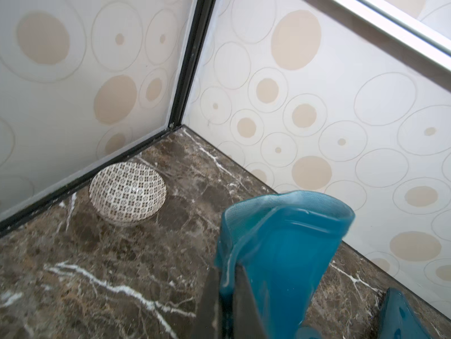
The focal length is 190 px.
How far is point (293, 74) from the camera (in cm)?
45.0
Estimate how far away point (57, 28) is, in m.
0.240
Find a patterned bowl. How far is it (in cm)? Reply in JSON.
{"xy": [126, 191], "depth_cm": 36.5}
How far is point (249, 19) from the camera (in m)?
0.433
